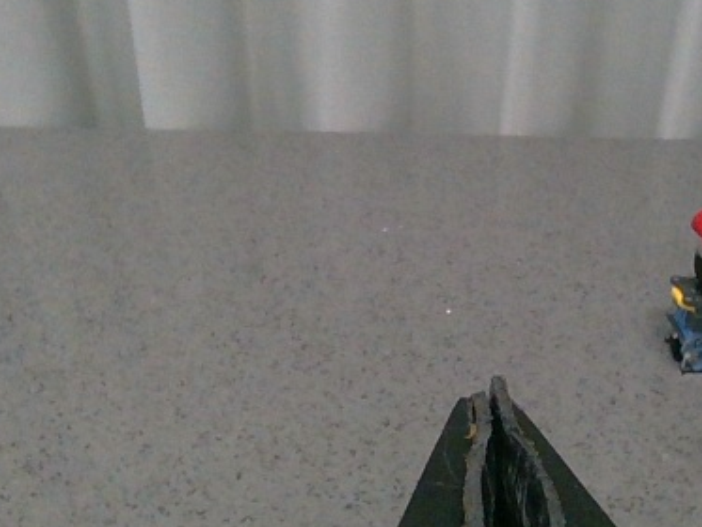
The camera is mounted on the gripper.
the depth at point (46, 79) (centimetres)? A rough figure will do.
Roughly 69 centimetres from the viewpoint.
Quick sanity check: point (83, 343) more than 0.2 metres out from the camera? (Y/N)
Y
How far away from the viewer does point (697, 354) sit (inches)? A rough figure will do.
About 14 inches from the camera.
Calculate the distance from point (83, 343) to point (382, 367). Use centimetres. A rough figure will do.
The distance is about 16 centimetres.
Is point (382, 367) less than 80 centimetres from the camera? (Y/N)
Y
